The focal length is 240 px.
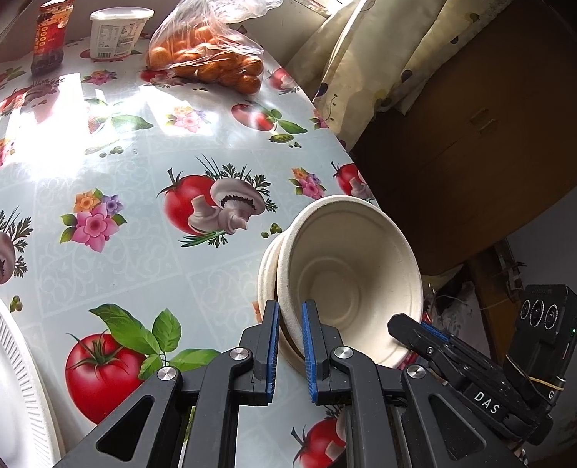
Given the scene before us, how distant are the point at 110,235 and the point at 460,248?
1020mm

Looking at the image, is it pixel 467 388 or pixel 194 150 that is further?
pixel 194 150

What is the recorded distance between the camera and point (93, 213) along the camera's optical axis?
140mm

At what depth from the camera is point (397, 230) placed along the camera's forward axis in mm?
178

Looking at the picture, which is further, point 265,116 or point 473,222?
point 473,222

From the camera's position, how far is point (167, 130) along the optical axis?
22.1cm

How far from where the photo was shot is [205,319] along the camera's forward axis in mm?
157

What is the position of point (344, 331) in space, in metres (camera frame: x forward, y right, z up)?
(0.179, 0.046, -0.080)

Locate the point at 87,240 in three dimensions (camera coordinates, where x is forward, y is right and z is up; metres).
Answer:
(0.129, -0.151, -0.003)

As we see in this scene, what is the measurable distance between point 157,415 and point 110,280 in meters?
0.126

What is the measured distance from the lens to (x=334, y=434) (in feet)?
0.495

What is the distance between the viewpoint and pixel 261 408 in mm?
141

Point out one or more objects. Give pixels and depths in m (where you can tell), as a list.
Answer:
- curtain (366, 66): 0.424 m
- tablecloth (143, 151): 0.192 m
- red-labelled jar (49, 38)
- white tub (117, 32)

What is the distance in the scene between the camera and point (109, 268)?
0.435 ft

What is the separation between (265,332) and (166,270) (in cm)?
10.7

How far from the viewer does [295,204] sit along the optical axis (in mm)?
271

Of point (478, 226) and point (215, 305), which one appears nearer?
point (215, 305)

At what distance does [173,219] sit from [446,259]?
0.977m
